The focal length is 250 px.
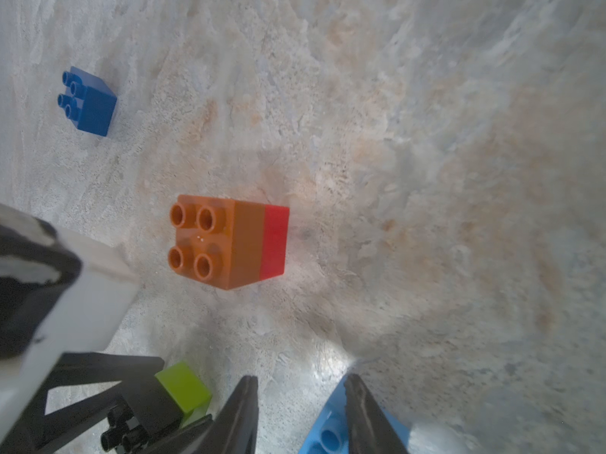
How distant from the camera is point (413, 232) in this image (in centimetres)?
9.9

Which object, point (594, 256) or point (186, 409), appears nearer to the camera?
point (594, 256)

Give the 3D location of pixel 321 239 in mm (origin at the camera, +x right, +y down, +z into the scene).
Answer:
(8, 6, 118)

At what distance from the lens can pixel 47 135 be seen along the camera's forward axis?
27.1 centimetres

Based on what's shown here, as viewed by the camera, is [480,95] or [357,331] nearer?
[480,95]

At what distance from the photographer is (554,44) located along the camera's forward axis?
0.08 meters

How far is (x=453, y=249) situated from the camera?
0.09m

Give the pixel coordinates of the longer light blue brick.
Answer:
[324,428]

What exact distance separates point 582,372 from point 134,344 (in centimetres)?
25.4

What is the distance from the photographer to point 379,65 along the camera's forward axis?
0.11 metres

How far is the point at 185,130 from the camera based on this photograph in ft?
0.54

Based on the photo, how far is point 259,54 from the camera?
13.5 centimetres

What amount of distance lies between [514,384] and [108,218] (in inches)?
10.76

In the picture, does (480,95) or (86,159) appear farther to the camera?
(86,159)

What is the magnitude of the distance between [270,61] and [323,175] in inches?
2.48

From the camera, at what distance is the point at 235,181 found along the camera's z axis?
0.471ft

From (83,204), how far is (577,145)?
0.33 metres

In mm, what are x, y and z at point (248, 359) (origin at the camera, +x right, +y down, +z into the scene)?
(-31, 70, 140)
